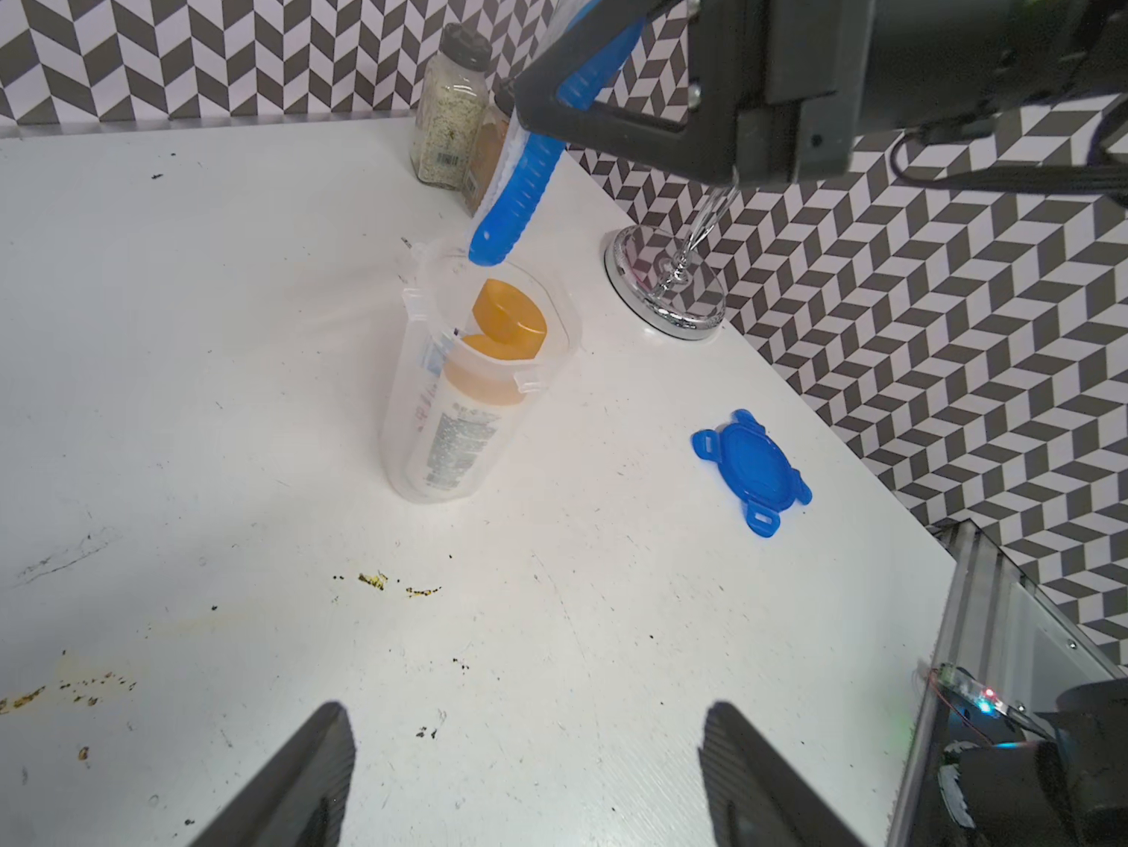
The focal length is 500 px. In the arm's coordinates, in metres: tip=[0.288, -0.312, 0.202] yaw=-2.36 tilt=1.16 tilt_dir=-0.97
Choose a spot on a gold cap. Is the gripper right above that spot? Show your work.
Gold cap: pixel (508, 327)
Going straight down, the gripper lands at: (360, 791)
Gap right in the picture ≈ 0.025 m
Gap up in the picture ≈ 0.168 m
Picture right, in the arm's axes = (cos(yaw), sin(yaw)) = (cos(-2.36), sin(-2.36)) = (-0.710, -0.704)
Picture up, in the arm's axes = (-sin(yaw), cos(yaw)) = (0.704, -0.710)
Move = gap right × picture right + gap up × picture up = 0.025 × (-0.710, -0.704) + 0.168 × (0.704, -0.710) = (0.101, -0.137) m
Goal = tip + move = (0.288, -0.312) + (0.101, -0.137) = (0.389, -0.449) m
Length of the move = √(0.101² + (-0.137)²) = 0.170 m
Lined up (within 0.02 m)? 0.170 ≥ 0.02, so no
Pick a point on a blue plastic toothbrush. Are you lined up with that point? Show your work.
Blue plastic toothbrush: pixel (515, 200)
Going straight down, the gripper lands at: (360, 791)
Gap right in the picture ≈ 0.007 m
Gap up in the picture ≈ 0.178 m
Picture right, in the arm's axes = (cos(yaw), sin(yaw)) = (cos(-2.36), sin(-2.36)) = (-0.710, -0.704)
Picture up, in the arm's axes = (-sin(yaw), cos(yaw)) = (0.704, -0.710)
Move = gap right × picture right + gap up × picture up = 0.007 × (-0.710, -0.704) + 0.178 × (0.704, -0.710) = (0.120, -0.131) m
Goal = tip + move = (0.288, -0.312) + (0.120, -0.131) = (0.408, -0.443) m
Length of the move = √(0.120² + (-0.131)²) = 0.178 m
Lined up (within 0.02 m)? 0.178 ≥ 0.02, so no
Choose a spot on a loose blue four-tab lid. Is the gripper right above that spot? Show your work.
Loose blue four-tab lid: pixel (750, 469)
Going straight down, the gripper lands at: (360, 791)
Gap right in the picture ≈ 0.306 m
Gap up in the picture ≈ 0.232 m
Picture right, in the arm's axes = (cos(yaw), sin(yaw)) = (cos(-2.36), sin(-2.36)) = (-0.710, -0.704)
Picture up, in the arm's axes = (-sin(yaw), cos(yaw)) = (0.704, -0.710)
Move = gap right × picture right + gap up × picture up = 0.306 × (-0.710, -0.704) + 0.232 × (0.704, -0.710) = (-0.054, -0.380) m
Goal = tip + move = (0.288, -0.312) + (-0.054, -0.380) = (0.234, -0.692) m
Length of the move = √((-0.054)² + (-0.380)²) = 0.384 m
Lined up (within 0.02 m)? 0.384 ≥ 0.02, so no
